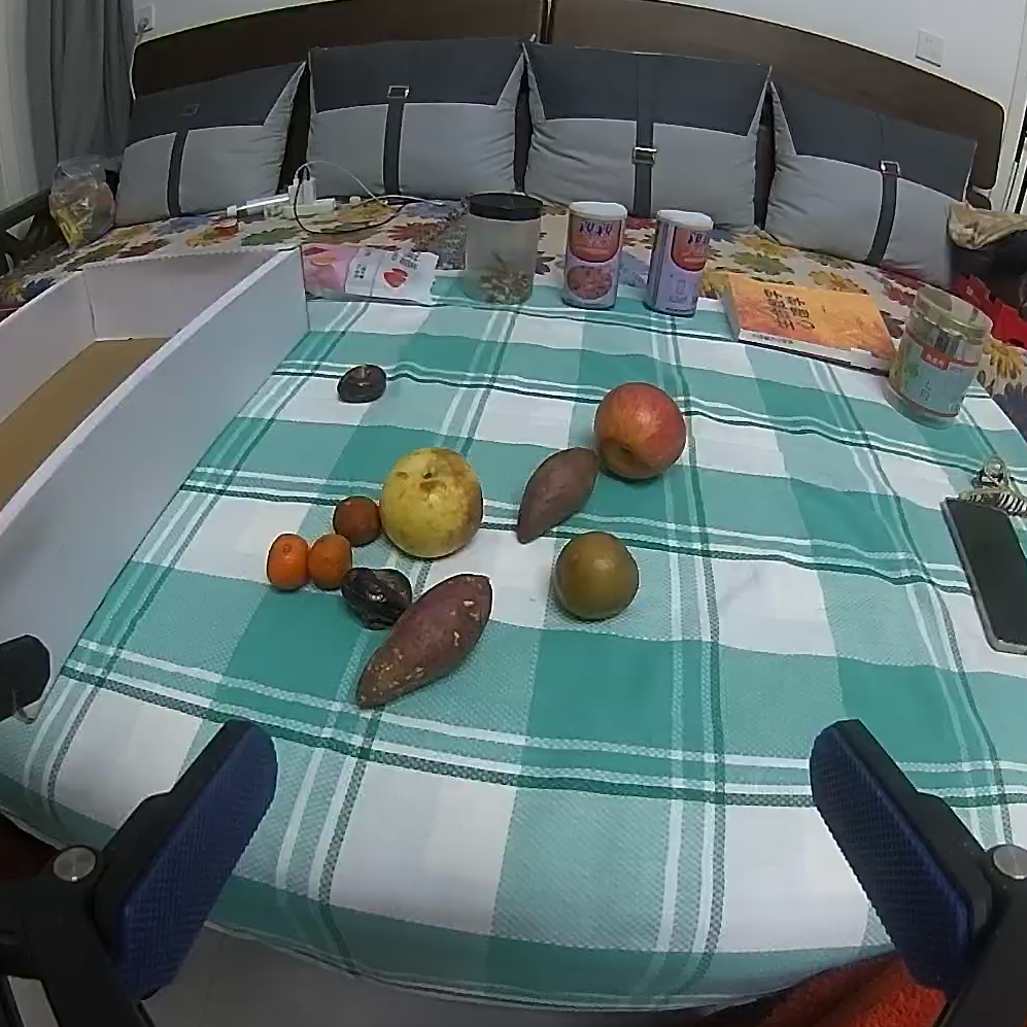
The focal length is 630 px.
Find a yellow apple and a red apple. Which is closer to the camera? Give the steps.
Yellow apple: at (429, 497), depth ≈ 36.4 cm
Red apple: at (641, 432), depth ≈ 42.2 cm
Depths: 36.4 < 42.2
Closer to the camera: yellow apple
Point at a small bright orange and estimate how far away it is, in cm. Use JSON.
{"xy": [285, 561], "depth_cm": 35.1}
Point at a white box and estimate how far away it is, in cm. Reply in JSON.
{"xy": [16, 552], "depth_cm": 25.8}
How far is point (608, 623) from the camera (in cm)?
36.2
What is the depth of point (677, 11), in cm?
113.7
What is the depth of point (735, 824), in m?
0.272
